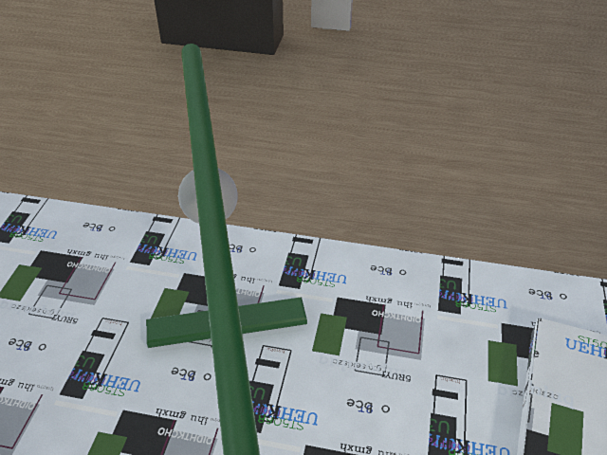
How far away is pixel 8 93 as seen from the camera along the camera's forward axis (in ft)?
7.298

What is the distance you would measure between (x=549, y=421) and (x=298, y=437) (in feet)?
0.716

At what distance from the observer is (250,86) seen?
2256mm

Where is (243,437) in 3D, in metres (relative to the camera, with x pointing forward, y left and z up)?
(0.238, 0.022, -0.077)

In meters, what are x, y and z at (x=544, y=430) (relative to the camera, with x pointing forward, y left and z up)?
(0.554, -0.206, -0.173)

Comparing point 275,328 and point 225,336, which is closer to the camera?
point 225,336

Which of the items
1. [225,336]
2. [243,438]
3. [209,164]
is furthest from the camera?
[209,164]

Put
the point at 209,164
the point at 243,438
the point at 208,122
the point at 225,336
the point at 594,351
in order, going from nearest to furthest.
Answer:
the point at 243,438 → the point at 225,336 → the point at 209,164 → the point at 208,122 → the point at 594,351

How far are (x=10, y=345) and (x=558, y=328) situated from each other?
0.539 metres

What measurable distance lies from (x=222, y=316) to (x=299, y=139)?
1.790 meters

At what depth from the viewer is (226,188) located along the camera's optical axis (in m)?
0.369

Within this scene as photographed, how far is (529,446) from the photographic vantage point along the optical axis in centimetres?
54.3

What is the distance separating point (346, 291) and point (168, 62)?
188.5 cm

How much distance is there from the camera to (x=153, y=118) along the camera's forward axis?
211.9 cm

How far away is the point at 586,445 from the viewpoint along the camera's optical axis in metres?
0.545

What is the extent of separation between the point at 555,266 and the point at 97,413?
4.440 feet

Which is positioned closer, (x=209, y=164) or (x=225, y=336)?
(x=225, y=336)

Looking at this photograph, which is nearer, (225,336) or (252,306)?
(225,336)

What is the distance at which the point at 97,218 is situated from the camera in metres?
0.777

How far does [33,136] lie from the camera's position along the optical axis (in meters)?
2.052

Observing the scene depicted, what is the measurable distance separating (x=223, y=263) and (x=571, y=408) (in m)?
0.408

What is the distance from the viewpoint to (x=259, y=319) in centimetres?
65.5

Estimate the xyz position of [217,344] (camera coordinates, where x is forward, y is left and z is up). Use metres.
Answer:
(0.268, 0.035, -0.048)
